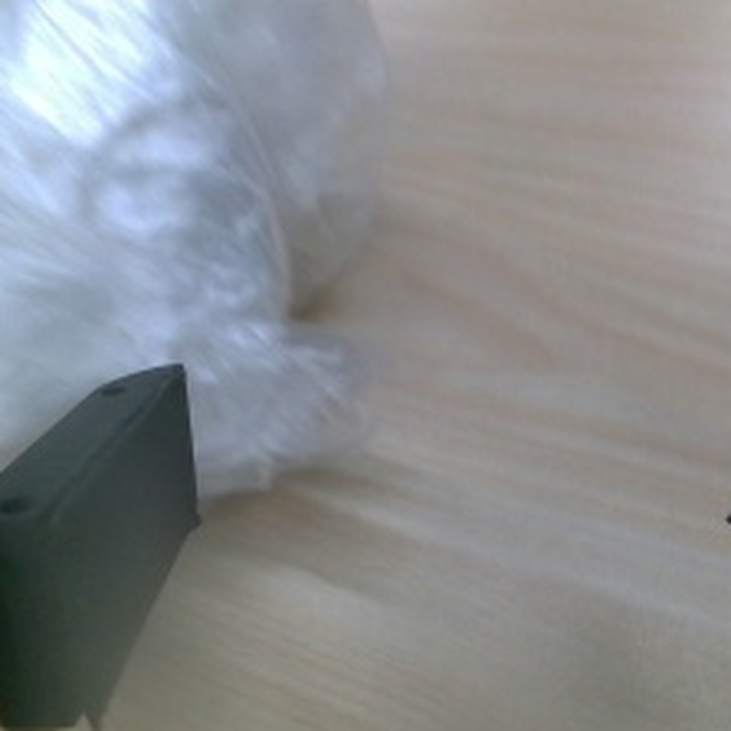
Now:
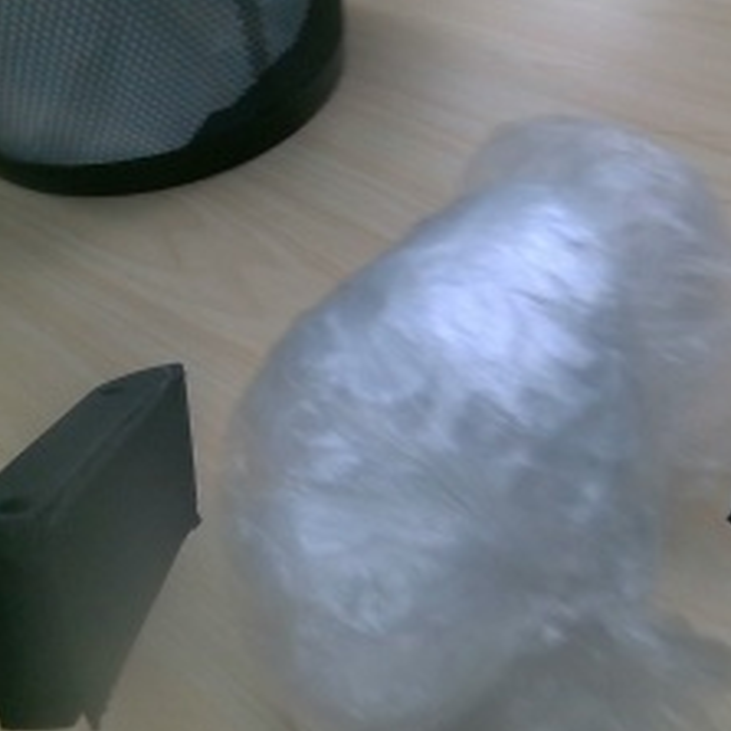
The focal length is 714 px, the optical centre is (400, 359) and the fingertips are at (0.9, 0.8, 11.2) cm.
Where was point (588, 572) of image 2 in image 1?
[180, 288]
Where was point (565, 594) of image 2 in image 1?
[160, 313]
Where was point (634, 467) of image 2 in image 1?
[212, 171]
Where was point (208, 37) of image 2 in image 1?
out of view
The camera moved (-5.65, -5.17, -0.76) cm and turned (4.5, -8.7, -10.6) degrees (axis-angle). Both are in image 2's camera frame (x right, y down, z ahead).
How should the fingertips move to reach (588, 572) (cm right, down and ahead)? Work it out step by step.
Match in image 1: (180, 288)
Lens distortion: small
With the camera's turn undone = (180, 288) rotated by (-4.5, 8.7, 10.6) degrees = (306, 318)
Disparity in x = 306 − 588 = -282 px
Pixels from centre = 306 − 400 = -94 px
Depth = (focal length × move right − pixels from centre × move ahead) ÷ disparity = (714 × (-5.65) − (-94) × (-0.76)) ÷ (-282) = (-4034.1 − 71.44) ÷ (-282) = -4105.54 ÷ (-282) = 14.6 cm
Right of the camera = (x − centre x) × depth ÷ focal length = (588 − 400) × 14.6 ÷ 714 = 3.8 cm
Down from the camera = (y − centre y) × depth ÷ focal length = (572 − 359) × 14.6 ÷ 714 = 4.4 cm
Offset = (right, down, depth) − fingertips = (3.8, 4.4, 14.6) − (0.9, 0.8, 11.2) = (2.9, 3.6, 3.4) cm
If I closed now, would that point be between the fingertips? no
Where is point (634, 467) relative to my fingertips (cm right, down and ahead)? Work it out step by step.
Match in image 1: (212, 171)
Lens distortion: small
With the camera's turn undone = (212, 171) rotated by (-4.5, 8.7, 10.6) degrees = (357, 213)
Disparity in x = 357 − 634 = -277 px
Pixels from centre = 357 − 400 = -43 px
Depth = (focal length × move right − pixels from centre × move ahead) ÷ disparity = (714 × (-5.65) − (-43) × (-0.76)) ÷ (-277) = (-4034.1 − 32.68) ÷ (-277) = -4066.78 ÷ (-277) = 14.7 cm
Right of the camera = (x − centre x) × depth ÷ focal length = (634 − 400) × 14.7 ÷ 714 = 4.8 cm
Down from the camera = (y − centre y) × depth ÷ focal length = (467 − 359) × 14.7 ÷ 714 = 2.2 cm
Offset = (right, down, depth) − fingertips = (4.8, 2.2, 14.7) − (0.9, 0.8, 11.2) = (3.9, 1.4, 3.5) cm
If I closed now, would that point be between the fingertips? no
